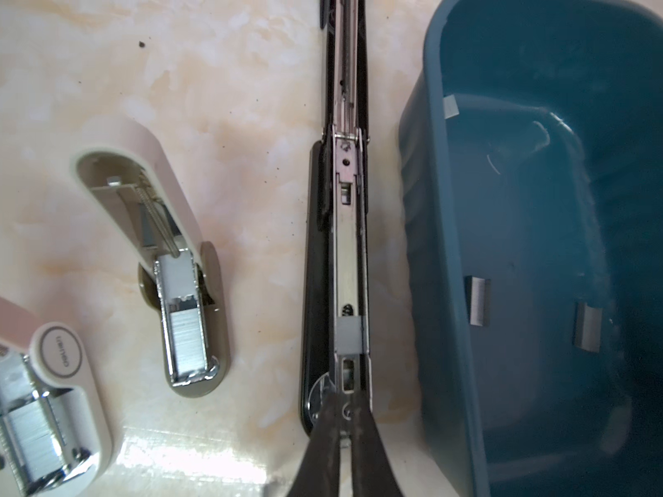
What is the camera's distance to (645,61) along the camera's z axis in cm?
14.9

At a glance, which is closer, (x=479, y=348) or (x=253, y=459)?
(x=253, y=459)

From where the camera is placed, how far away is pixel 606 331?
17.1 cm

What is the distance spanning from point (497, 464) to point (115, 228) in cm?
21.2

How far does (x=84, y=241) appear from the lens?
0.142 m

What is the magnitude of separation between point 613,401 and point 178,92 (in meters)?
0.313

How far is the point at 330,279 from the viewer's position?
0.429 feet

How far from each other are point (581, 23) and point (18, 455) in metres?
0.314

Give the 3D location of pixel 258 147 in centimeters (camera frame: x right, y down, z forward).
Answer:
(-4.2, -5.4, 16.3)

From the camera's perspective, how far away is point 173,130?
6.20 inches

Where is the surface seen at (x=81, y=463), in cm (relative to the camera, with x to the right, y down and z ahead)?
(-10.0, 8.1, 11.7)

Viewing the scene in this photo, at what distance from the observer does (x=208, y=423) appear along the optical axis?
0.448 ft

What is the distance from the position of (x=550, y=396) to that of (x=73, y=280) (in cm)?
26.6

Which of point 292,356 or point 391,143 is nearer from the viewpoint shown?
point 292,356

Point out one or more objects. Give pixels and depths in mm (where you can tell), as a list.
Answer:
- blue bin (435,258)
- long black stapler (347,236): 133 mm
- beige small stapler (182,310): 126 mm
- staples (477,301): 162 mm

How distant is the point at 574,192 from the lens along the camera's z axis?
0.186 m

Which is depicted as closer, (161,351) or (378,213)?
(161,351)

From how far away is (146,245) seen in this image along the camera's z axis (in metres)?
0.114
